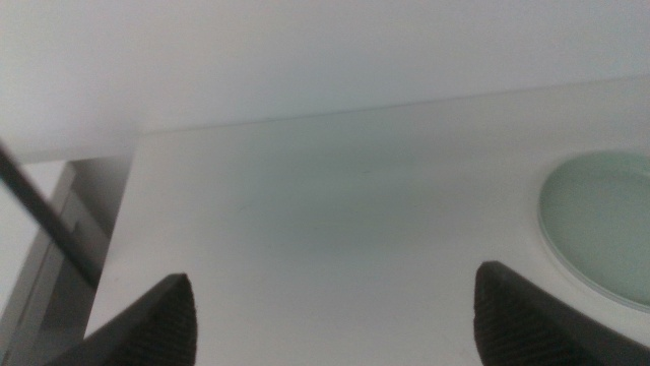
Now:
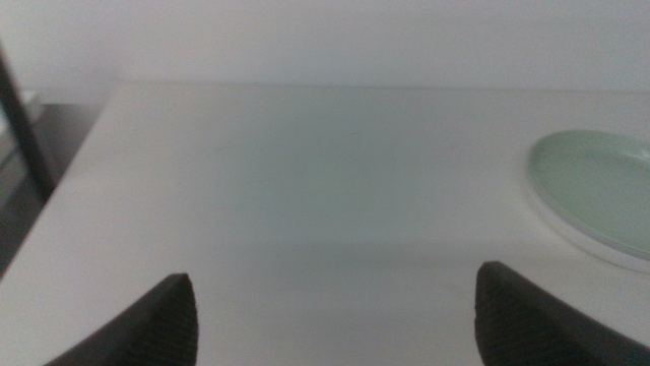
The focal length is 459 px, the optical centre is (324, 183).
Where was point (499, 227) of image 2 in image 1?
hidden
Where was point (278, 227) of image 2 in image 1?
[302, 297]
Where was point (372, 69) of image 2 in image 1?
[380, 90]
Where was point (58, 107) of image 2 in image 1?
[89, 163]
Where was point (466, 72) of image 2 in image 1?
[478, 80]
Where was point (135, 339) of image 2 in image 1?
on the gripper
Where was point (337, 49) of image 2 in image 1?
[343, 77]
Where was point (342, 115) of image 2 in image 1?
[355, 147]
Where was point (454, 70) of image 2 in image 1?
[465, 80]
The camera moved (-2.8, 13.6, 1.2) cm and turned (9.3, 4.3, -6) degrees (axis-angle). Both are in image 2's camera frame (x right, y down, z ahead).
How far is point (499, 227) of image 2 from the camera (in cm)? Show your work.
Same point in image 1: hidden, so can't triangulate
Depth by eye ≈ 41.9 cm
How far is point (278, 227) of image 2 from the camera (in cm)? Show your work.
Same point in image 1: (302, 297)
Lens distortion: small
Without the rotation = (302, 297) rotated by (-9.3, -4.3, 6) degrees = (248, 376)
Disparity in y = 376 - 227 = 149 px
Pixels from centre = 376 - 183 = 193 px
Depth = (focal length * move down - pixels from centre * move ahead) / disparity = (459 * 13.6 - 193 * 1.2) / 149 = (6242.4 - 231.6) / 149 = 6010.8 / 149 = 40.3 cm
